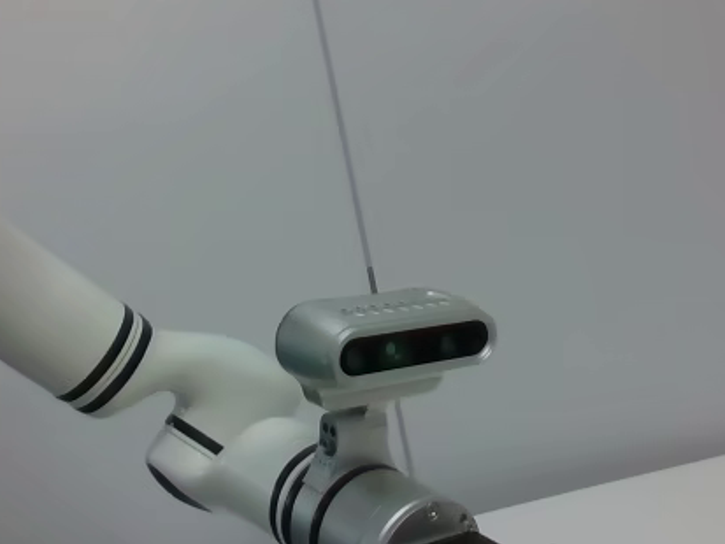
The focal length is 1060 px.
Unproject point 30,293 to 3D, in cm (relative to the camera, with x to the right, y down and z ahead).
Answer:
(-16.8, 1.1, 53.7)

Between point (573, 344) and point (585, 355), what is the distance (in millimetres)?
15

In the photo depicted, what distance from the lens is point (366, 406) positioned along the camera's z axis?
1.603 ft

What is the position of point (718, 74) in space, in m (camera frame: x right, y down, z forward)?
(0.308, -0.171, 0.934)

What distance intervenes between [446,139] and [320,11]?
0.477ft

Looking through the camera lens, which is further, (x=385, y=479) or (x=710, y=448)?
(x=710, y=448)

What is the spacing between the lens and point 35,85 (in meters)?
0.811

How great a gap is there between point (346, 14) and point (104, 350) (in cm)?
40.9

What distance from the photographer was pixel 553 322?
0.916m

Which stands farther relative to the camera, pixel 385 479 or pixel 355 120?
pixel 355 120

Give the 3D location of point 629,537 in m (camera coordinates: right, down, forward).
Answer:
(0.195, 0.194, 0.778)

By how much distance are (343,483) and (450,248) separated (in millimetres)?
428

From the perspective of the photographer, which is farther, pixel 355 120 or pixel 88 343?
pixel 355 120

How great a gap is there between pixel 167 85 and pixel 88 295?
31.4 centimetres

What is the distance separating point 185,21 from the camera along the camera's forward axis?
831 mm

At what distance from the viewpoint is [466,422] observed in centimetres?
90.3

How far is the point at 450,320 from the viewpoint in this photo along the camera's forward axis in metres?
0.485

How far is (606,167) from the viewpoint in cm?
91.7

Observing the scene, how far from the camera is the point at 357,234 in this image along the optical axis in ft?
2.858

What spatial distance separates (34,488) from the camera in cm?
82.6

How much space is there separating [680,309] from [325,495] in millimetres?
546
